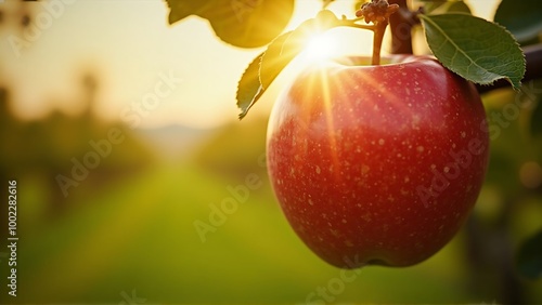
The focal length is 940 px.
- Distance of the green leaf at pixel 279,58 relative to the red apple at pixel 377,158? In cm, please. Number only.
= 5.1
- What distance is there between the point at 392,252 and the apple stem at pixel 378,41? In cm, please. Number only.
= 8.3
- Could you estimate how far the apple stem at pixel 378,41 is from the camera? In cm, please. Number only.
= 35.2
- At what distance from the camera does the point at 460,194 appear? In cm, please. Number only.
= 35.5
- what is distance between the point at 379,170 and the point at 423,217
In cm, please. Number only.
= 2.8
- How far back from the lens is the red apple? In cm, please. Number only.
= 34.1
- Where along the depth axis is the point at 423,217, counting from the camera? In cm, please. Number only.
= 35.3
- Determine whether the green leaf at pixel 279,58 is positioned at a distance of less than 24 cm from the camera.
= Nope.
